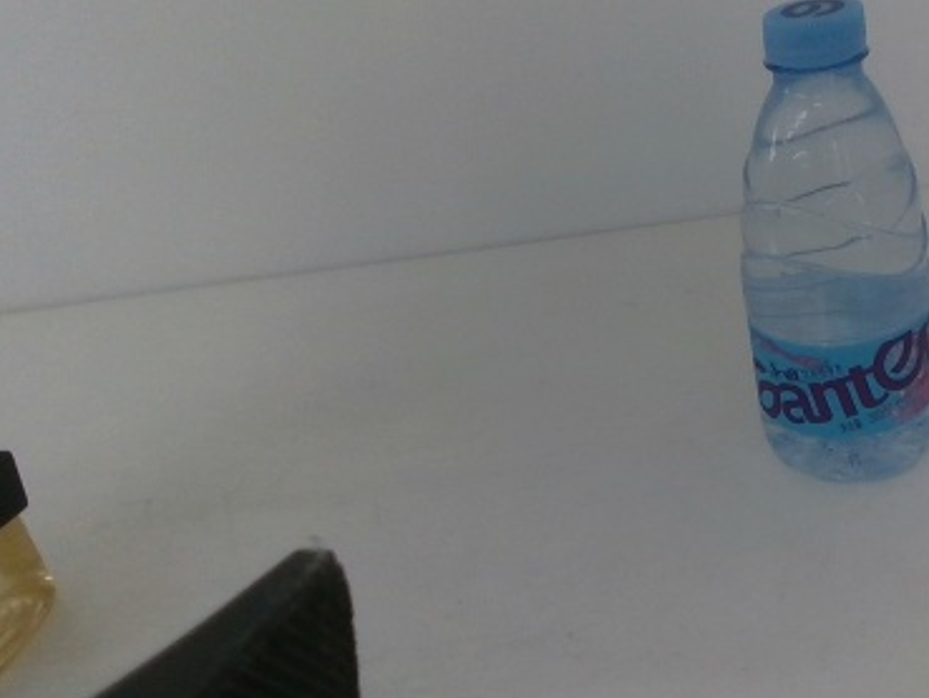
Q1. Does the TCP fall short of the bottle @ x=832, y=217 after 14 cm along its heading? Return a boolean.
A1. True

